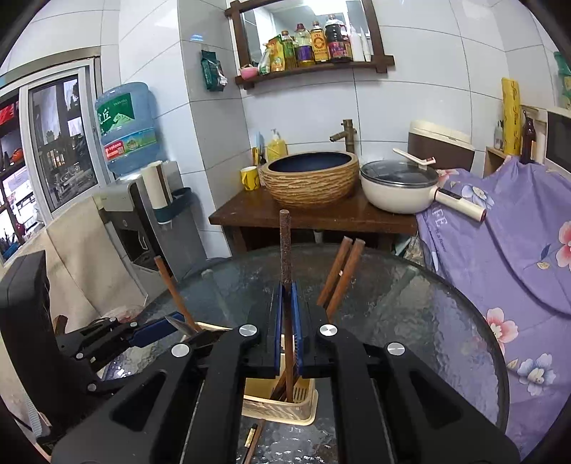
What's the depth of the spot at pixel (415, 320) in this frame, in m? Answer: 0.326 meters
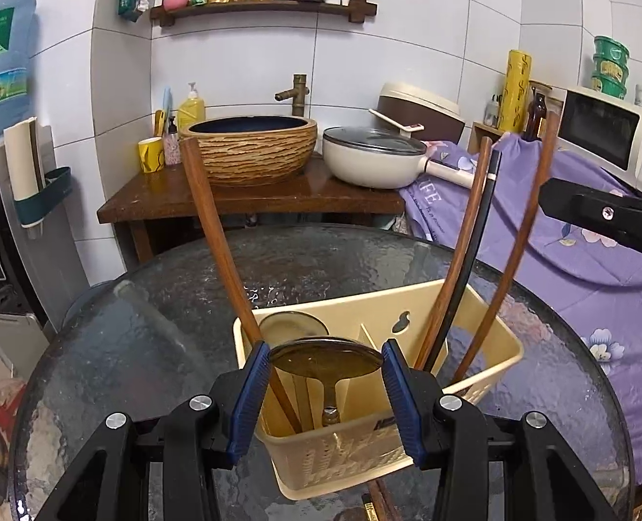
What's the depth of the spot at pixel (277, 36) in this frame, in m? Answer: 0.804 meters
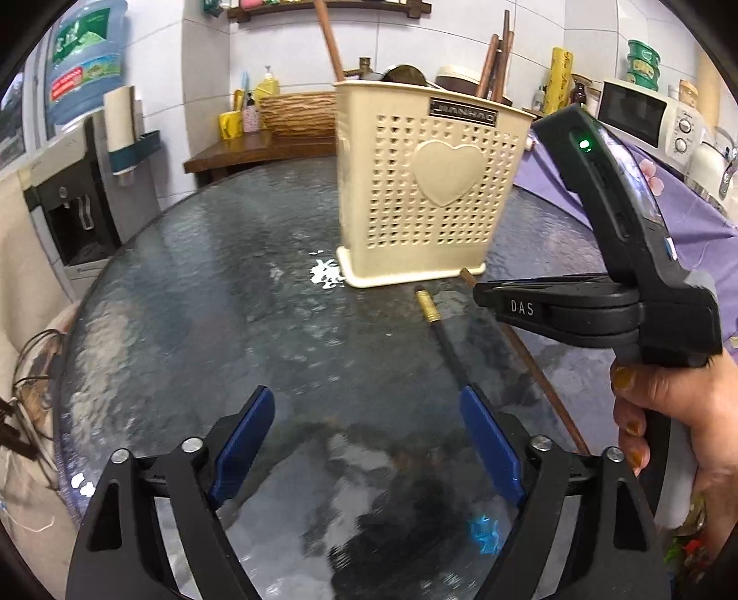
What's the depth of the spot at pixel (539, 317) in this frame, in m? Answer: 0.102 meters
